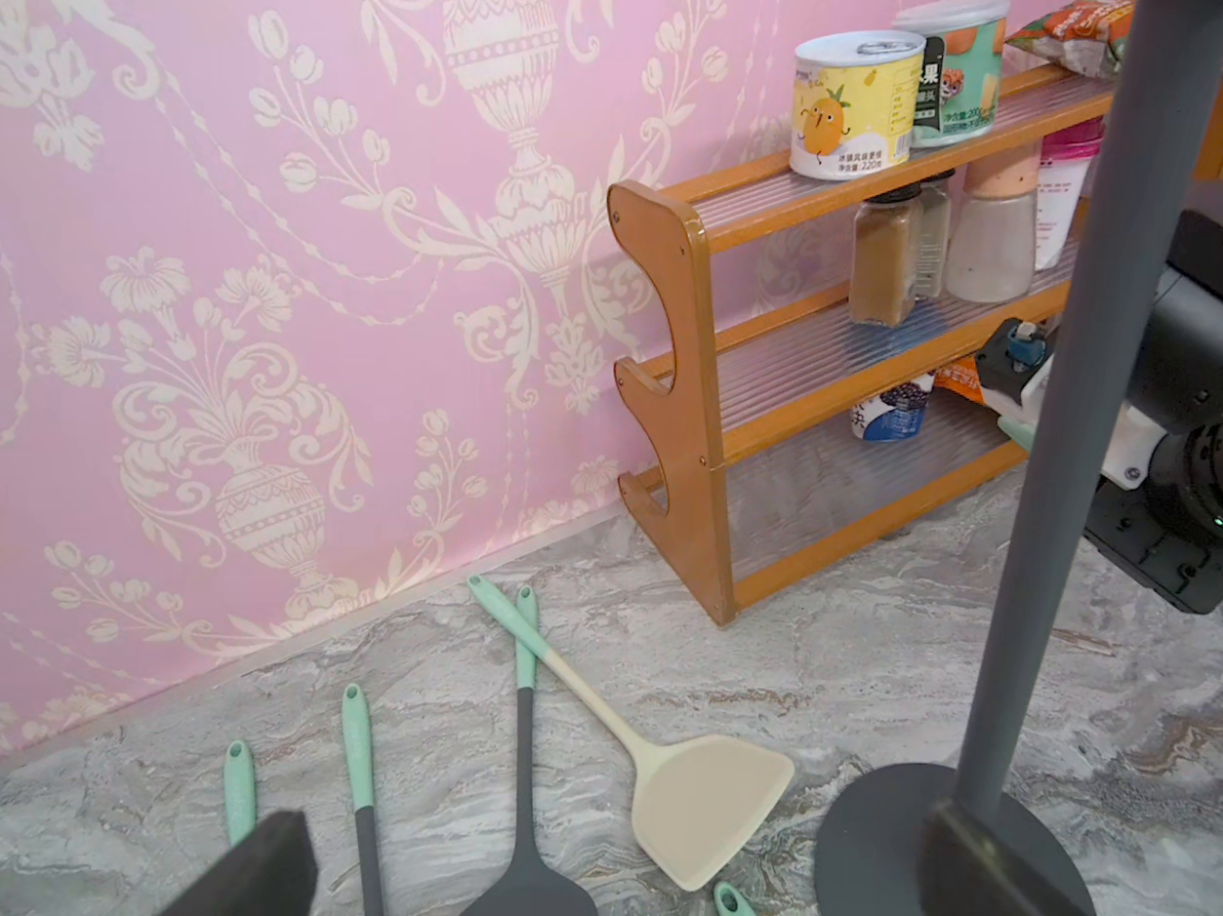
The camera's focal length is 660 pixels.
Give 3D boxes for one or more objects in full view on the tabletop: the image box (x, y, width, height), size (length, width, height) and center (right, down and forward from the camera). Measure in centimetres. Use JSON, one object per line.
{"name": "beige spatula", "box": [469, 577, 326, 314], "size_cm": [19.9, 8.9, 4.0], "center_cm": [1.5, 17.5, 44.1]}

